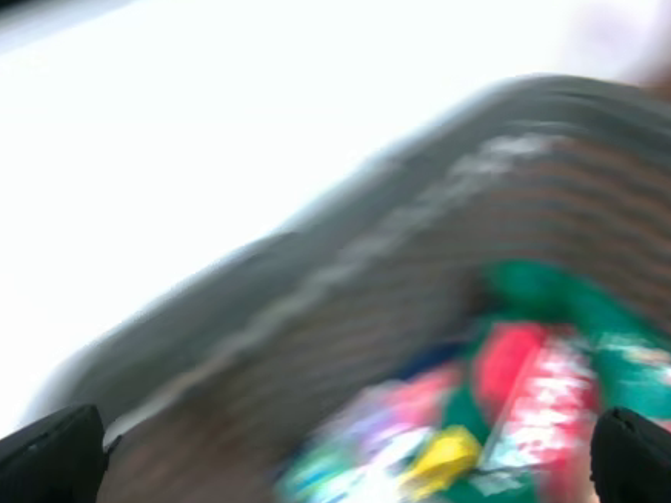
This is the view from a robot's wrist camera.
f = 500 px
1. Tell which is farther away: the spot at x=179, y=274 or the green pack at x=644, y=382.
The spot at x=179, y=274.
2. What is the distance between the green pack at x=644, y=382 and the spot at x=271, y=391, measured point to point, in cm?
Around 23.8 centimetres.
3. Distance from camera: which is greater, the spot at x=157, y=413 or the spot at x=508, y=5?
The spot at x=508, y=5.
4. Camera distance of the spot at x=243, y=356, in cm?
Around 31.5 centimetres.
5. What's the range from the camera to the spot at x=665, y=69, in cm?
Around 84.4 centimetres.
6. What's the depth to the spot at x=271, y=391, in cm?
Around 34.5 centimetres.
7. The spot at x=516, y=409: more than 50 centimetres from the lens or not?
No.
